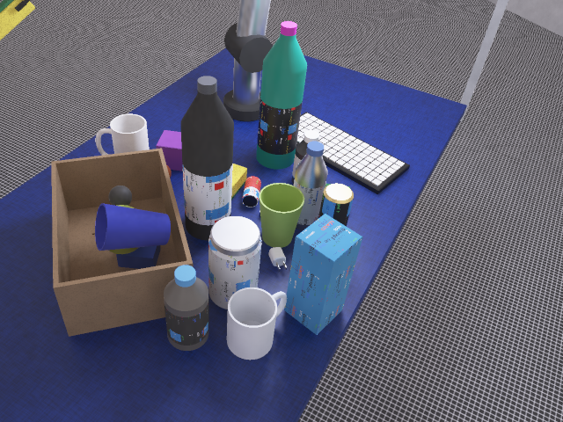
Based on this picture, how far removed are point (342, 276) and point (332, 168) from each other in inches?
16.88

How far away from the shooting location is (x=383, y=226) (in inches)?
41.63

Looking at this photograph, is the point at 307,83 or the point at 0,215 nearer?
the point at 0,215

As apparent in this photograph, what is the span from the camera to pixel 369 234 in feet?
3.401

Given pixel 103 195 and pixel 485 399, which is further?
pixel 485 399

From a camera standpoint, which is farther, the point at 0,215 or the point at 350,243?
the point at 0,215

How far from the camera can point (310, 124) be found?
1.282 meters

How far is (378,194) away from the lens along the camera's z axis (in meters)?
1.129

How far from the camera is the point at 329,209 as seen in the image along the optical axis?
913mm

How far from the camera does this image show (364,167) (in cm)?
117.3

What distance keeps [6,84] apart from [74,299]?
2.177m

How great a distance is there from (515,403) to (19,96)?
238.9 centimetres

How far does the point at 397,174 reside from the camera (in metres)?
1.165

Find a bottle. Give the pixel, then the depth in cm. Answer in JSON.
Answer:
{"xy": [281, 100], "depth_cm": 104.6}

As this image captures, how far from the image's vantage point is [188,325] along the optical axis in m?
0.762

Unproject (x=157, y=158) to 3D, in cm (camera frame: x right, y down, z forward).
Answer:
(-23.6, -10.0, 98.9)

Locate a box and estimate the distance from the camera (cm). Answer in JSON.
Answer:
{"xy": [321, 272], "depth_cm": 76.1}

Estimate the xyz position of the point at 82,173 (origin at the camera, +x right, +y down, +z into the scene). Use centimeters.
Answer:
(-37.1, -7.0, 95.7)

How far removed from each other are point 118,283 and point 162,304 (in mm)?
92

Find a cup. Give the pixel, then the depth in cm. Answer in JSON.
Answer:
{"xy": [129, 228], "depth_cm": 78.0}
